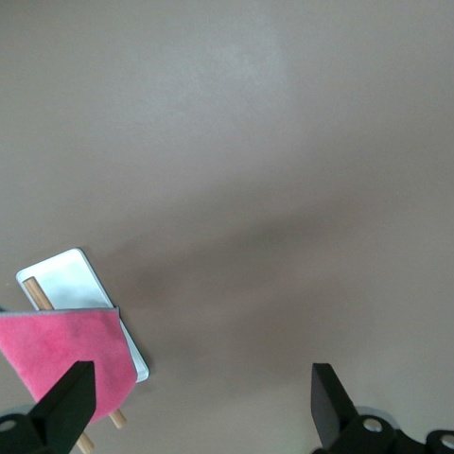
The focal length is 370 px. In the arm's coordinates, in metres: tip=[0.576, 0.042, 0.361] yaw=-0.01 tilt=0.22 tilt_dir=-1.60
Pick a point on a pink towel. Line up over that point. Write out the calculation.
Pink towel: pixel (42, 342)
Going straight down, the gripper lands at: (221, 197)
Error right in the picture: about -0.217 m
Error up in the picture: about -0.144 m
Picture right, in the arm's axes = (cos(yaw), sin(yaw)) = (cos(-0.01), sin(-0.01)) = (1.000, -0.010)
Picture up, in the arm's axes = (-sin(yaw), cos(yaw)) = (0.010, 1.000)
Move = error right * picture right + error up * picture up = -0.217 * (1.000, -0.010) + (-0.144) * (0.010, 1.000) = (-0.218, -0.142) m
New position = tip + move = (0.576, 0.042) + (-0.218, -0.142) = (0.358, -0.100) m
Distance to move = sqrt((-0.218)^2 + (-0.142)^2) = 0.260 m
Lined up to begin with (within 0.02 m)? 0.260 >= 0.02, so no
